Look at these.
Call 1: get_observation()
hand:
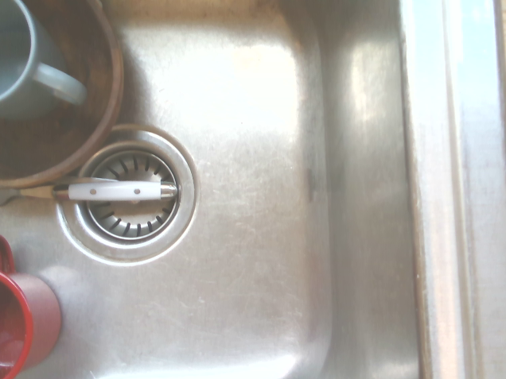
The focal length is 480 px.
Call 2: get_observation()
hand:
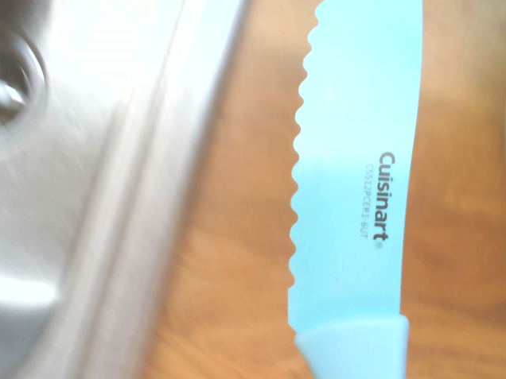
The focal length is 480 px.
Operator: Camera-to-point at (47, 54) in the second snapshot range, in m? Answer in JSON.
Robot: {"estimate_m": 0.240}
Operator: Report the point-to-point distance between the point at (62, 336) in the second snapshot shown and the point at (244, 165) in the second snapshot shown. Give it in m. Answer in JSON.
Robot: {"estimate_m": 0.119}
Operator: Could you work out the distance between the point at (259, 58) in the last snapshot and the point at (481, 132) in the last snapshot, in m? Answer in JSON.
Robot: {"estimate_m": 0.120}
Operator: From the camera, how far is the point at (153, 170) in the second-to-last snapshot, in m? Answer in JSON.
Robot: {"estimate_m": 0.389}
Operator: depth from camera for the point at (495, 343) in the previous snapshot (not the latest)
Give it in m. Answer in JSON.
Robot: {"estimate_m": 0.201}
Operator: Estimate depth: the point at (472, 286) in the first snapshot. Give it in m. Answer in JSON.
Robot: {"estimate_m": 0.206}
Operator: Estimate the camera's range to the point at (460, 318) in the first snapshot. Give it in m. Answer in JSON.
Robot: {"estimate_m": 0.203}
